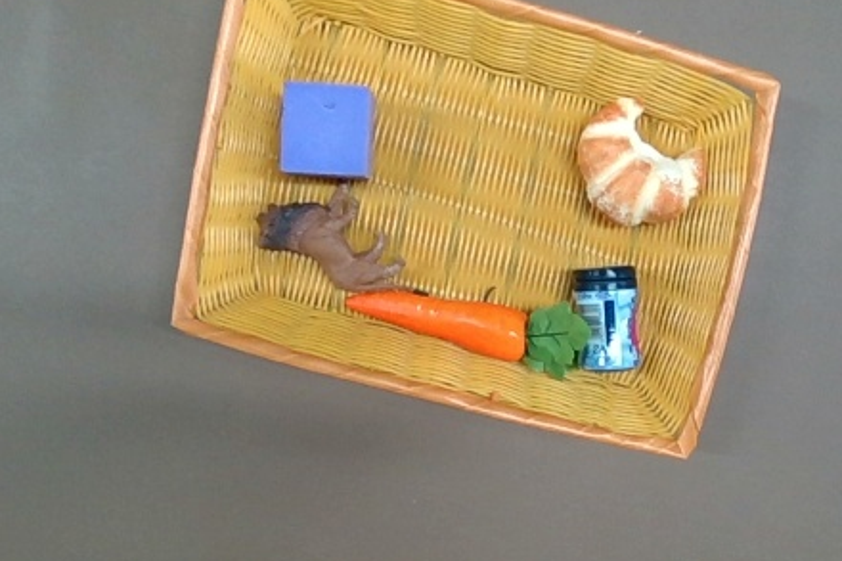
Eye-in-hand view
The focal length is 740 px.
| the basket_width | 39.8 cm. |
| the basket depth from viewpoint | 58.3 cm. |
